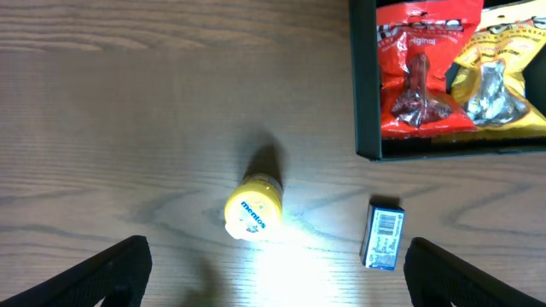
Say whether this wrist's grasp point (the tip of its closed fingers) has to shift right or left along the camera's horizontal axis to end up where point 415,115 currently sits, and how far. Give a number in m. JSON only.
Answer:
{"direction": "right", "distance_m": 0.148}

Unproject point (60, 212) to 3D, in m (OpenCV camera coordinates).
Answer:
(-0.289, 0.080, 0.370)

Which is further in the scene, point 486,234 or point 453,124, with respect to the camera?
point 486,234

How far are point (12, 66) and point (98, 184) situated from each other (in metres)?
0.187

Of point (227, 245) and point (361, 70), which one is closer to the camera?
point (361, 70)

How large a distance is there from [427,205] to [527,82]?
0.599 ft

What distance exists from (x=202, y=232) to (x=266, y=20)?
28.1 centimetres

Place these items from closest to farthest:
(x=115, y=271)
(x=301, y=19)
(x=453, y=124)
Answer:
(x=115, y=271), (x=453, y=124), (x=301, y=19)

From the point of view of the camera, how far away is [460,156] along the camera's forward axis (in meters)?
0.265

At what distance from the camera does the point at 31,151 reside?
0.364m

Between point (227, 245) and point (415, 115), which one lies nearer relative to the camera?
point (415, 115)

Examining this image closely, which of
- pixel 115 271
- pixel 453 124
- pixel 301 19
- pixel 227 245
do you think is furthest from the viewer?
pixel 227 245

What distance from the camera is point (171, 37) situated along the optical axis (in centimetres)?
34.3

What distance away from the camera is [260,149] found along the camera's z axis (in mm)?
352

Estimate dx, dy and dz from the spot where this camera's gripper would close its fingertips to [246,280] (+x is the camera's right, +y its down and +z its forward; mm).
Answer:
(-37, 136, 274)

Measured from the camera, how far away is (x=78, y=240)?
1.224 ft

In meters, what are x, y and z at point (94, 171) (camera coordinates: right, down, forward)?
(-0.239, 0.024, 0.363)

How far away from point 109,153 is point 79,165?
0.149 ft

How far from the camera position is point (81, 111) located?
356 millimetres

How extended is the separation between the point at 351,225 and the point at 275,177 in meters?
0.116

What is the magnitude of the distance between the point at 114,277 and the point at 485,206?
413 millimetres

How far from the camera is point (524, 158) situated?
34.0 cm

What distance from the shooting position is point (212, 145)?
1.160 ft

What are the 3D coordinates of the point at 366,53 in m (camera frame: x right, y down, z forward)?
(0.095, -0.104, 0.287)

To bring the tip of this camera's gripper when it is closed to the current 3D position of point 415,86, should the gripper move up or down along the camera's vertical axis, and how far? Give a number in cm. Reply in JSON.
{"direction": "up", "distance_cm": 10.6}

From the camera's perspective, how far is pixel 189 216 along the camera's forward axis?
0.363 metres

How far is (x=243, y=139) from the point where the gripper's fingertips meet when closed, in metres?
0.264
